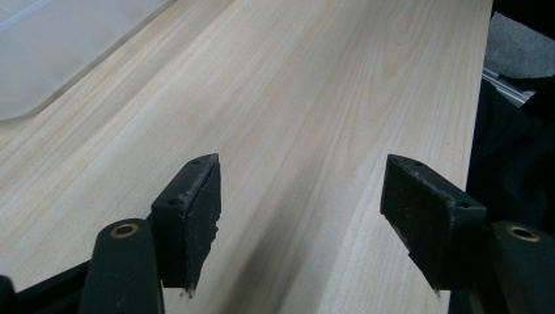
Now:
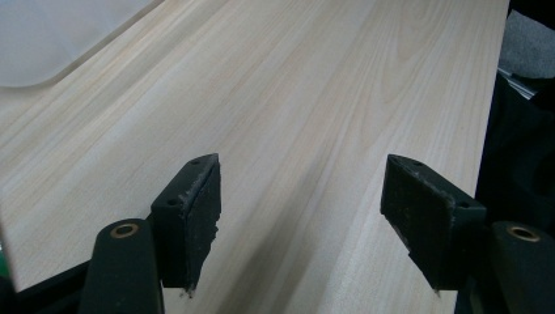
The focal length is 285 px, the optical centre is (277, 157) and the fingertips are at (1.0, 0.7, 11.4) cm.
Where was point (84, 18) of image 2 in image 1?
[65, 49]
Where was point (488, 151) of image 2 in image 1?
[476, 160]
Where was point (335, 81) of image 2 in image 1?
[322, 101]
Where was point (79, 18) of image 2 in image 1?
[59, 50]
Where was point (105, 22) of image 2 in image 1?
[87, 50]
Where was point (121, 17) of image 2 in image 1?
[104, 43]
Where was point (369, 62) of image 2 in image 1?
[355, 79]
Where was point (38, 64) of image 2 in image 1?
[18, 98]
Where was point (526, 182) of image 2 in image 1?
[515, 189]
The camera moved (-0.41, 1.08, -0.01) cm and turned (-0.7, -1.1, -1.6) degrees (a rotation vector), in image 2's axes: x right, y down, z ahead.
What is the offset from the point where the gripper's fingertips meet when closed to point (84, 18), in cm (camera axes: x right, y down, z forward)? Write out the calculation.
In image 1: (65, 49)
Lens distortion: small
Corrected for the turn = (65, 49) rotated by (0.7, 1.1, 1.6) degrees = (75, 41)
Parallax in y = 41 − 18 = 23 px
Pixels from centre = 41 − 157 = -116 px
Depth = (focal length × move down − pixels from centre × move ahead) / parallax = (285 × 1.08 − (-116) × (-0.01)) / 23 = (307.8 − 1.16) / 23 = 306.64 / 23 = 13.3 cm
Right of the camera = (x − centre x) × depth / focal length = (84 − 277) × 13.3 / 285 = -9.0 cm
Down from the camera = (y − centre y) × depth / focal length = (18 − 157) × 13.3 / 285 = -6.5 cm
From the fingertips = (right, down, depth) − fingertips = (-9.0, -6.5, 13.3) − (1.0, 0.7, 11.4) = (-10.0, -7.2, 1.9) cm
Would the fingertips close on that exact spot? no
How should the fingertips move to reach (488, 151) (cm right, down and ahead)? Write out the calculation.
In image 1: (476, 160)
Lens distortion: small, but the parallax is too slight for a reliable depth
Estimated depth ≈ 28.1 cm
Right of the camera ≈ 21.1 cm
Down from the camera ≈ -0.6 cm
From the fingertips = (right, down, depth) − fingertips = (21.1, -0.6, 28.1) − (1.0, 0.7, 11.4) = (20.1, -1.3, 16.7) cm
Would the fingertips close on that exact spot? no
